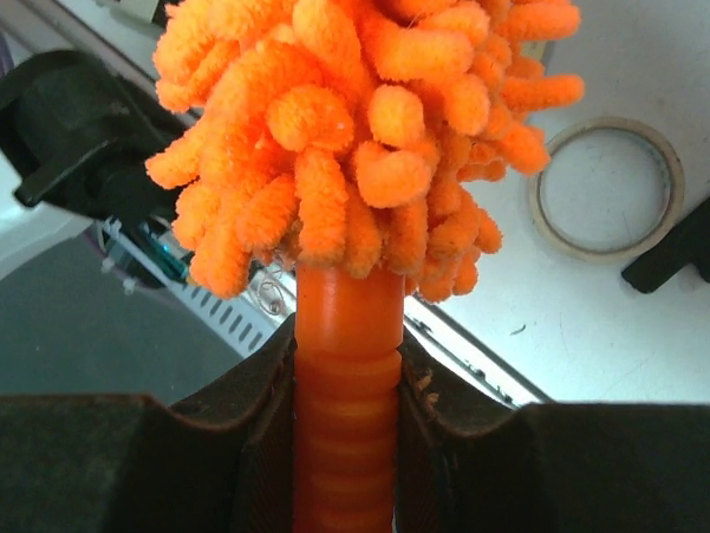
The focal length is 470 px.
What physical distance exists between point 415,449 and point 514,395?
283 millimetres

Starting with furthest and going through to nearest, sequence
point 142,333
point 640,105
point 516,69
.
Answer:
point 142,333 → point 640,105 → point 516,69

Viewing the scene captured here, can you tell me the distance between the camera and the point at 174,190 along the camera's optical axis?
0.324 metres

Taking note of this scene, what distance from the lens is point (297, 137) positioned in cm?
8.3

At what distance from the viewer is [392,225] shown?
0.307 ft

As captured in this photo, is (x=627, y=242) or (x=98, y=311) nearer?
(x=627, y=242)

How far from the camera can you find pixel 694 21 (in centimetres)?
28.8

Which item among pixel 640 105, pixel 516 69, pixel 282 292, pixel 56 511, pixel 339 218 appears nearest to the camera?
pixel 56 511

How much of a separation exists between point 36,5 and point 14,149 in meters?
0.261

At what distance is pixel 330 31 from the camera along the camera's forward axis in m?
0.080

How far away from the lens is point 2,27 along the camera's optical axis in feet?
1.393

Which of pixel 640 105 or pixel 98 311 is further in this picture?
pixel 98 311

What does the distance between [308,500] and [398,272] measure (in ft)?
0.181

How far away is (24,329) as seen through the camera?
0.435 m

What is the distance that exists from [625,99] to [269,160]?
0.976 ft

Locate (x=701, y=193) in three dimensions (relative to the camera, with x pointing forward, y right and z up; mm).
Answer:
(293, 218, 46)

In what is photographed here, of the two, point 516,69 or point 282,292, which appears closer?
point 516,69

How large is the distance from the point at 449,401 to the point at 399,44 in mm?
64

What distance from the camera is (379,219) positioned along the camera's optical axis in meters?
0.094

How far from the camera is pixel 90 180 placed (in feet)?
0.837

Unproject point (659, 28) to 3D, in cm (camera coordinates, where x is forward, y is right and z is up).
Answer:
(29.3, 19.1, 14.9)

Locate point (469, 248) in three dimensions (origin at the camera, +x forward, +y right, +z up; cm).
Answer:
(10.6, 2.6, 0.4)
